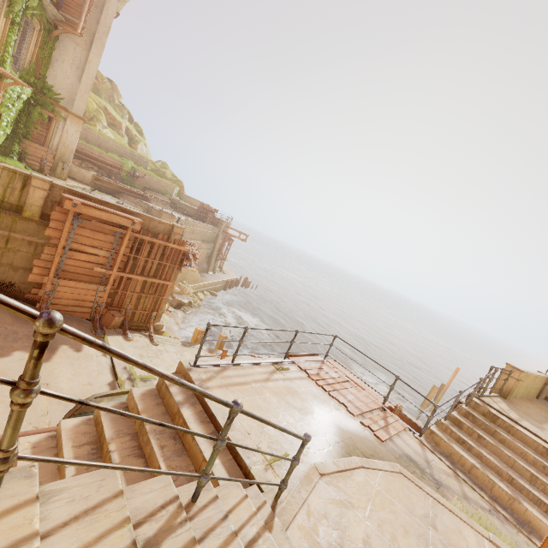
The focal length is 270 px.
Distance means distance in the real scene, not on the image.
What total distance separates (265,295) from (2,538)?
4740 cm

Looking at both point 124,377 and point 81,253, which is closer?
point 124,377

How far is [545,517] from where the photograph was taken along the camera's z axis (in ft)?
17.8

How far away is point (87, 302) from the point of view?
11562 millimetres

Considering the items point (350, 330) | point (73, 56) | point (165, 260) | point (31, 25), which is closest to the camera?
point (165, 260)

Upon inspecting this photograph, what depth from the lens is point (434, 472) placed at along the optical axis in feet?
19.2

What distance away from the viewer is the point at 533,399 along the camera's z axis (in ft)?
39.9

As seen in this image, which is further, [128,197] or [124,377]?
[128,197]

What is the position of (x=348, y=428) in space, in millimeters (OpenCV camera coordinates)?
(1655, 3413, 6051)

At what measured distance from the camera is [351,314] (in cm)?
6944

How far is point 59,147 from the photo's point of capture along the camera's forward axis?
18.5 meters

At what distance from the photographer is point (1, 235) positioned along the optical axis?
372 inches

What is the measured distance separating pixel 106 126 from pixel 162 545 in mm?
37159

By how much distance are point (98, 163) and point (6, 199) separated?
1867cm

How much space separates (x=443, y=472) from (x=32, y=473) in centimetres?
749

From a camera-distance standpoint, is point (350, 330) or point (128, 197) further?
point (350, 330)

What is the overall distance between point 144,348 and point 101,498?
38.1ft

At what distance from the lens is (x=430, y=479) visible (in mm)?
5547

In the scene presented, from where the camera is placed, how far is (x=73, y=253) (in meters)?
10.8

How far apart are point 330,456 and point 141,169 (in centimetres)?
3220

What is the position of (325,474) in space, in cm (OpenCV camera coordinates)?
(79, 308, 420)

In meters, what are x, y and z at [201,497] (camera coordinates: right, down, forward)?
(-0.64, 1.98, 2.43)

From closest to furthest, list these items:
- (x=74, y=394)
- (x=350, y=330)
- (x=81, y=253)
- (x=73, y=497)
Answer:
(x=73, y=497) < (x=74, y=394) < (x=81, y=253) < (x=350, y=330)
